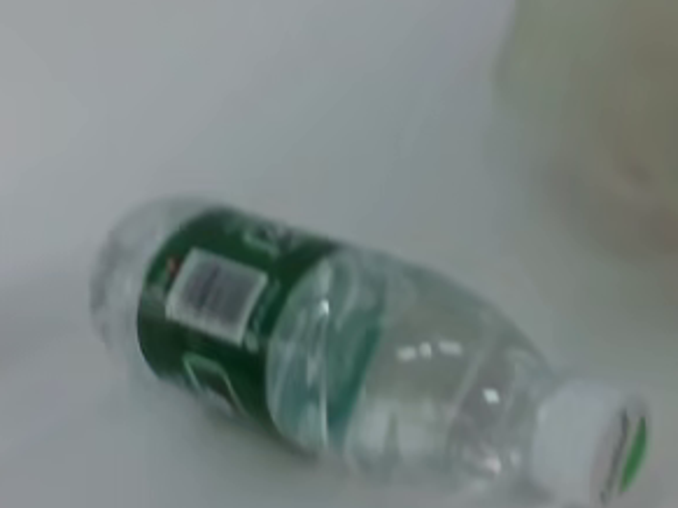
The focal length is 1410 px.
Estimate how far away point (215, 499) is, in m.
0.412
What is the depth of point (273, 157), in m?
0.556
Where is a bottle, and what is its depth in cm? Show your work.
Position in the image: (345, 355)
Edges: (329, 467), (406, 262)
Size in pixels = √((406 - 329)² + (467 - 262)²) = 219 px
True size ≈ 6.2 cm
Distance from the camera = focal length · true size / size in pixels = 1410 · 6.2 / 219 = 39.9 cm
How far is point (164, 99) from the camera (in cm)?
61.4
